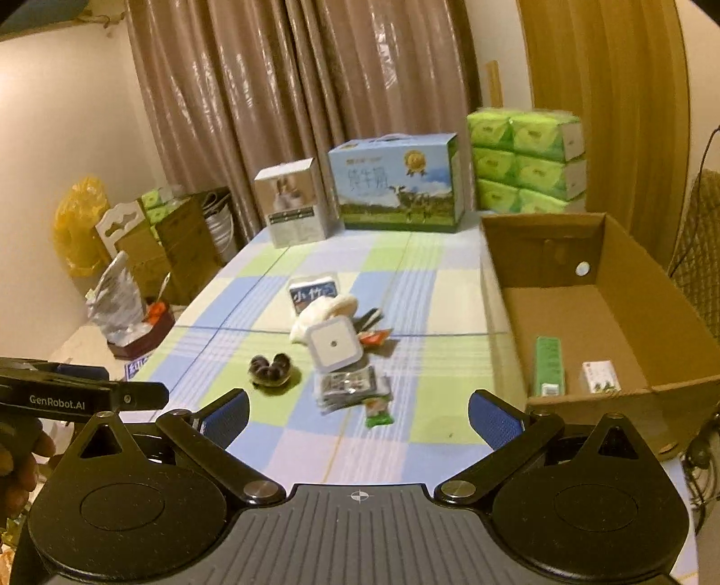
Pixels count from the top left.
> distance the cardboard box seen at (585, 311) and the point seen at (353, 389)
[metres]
0.365 m
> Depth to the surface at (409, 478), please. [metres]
0.302 m
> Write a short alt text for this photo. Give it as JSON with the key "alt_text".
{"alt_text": "A gripper's view of a table with small items in the middle and an open cardboard box on the right"}
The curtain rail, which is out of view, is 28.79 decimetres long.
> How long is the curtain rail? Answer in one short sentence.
The curtain rail is 28.79 decimetres long.
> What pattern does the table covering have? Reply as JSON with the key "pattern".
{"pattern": "checked"}
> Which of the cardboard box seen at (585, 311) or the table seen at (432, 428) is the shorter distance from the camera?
the table
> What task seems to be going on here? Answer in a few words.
Packing small items into a box
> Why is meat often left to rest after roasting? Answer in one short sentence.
Resting helps the meat keep its juices when it is cut.
